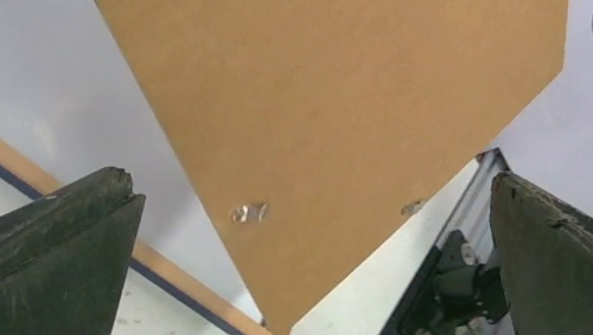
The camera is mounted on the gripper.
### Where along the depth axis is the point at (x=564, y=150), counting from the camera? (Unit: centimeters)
about 90.4 centimeters

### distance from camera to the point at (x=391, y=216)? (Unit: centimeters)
about 39.2 centimeters

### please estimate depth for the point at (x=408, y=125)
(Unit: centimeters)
about 36.1 centimeters

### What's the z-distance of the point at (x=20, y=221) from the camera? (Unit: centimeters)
about 10.8 centimeters

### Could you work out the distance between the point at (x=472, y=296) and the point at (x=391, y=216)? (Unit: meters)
about 0.360 meters

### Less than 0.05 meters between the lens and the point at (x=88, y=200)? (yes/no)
no

